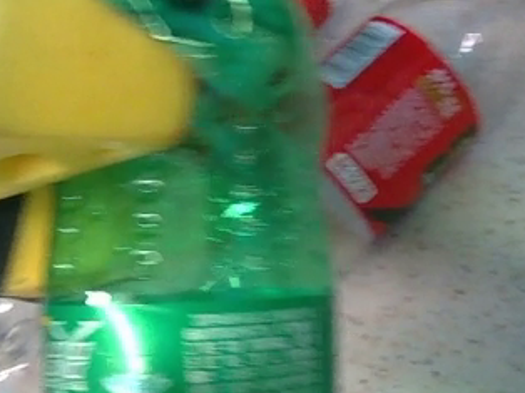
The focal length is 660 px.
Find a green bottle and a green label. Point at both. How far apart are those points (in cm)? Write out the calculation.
Green bottle: pixel (189, 313), depth ≈ 11.8 cm
Green label: pixel (198, 388), depth ≈ 11.7 cm
Offset across the image ≈ 1.3 cm
Depth offset = 11.8 − 11.7 = 0.1 cm
Total distance = √(offset across the image² + depth offset²) = √(1.3² + 0.1²) = 1.3 cm
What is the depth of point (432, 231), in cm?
28.4
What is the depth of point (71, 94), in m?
0.100
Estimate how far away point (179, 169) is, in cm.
12.3
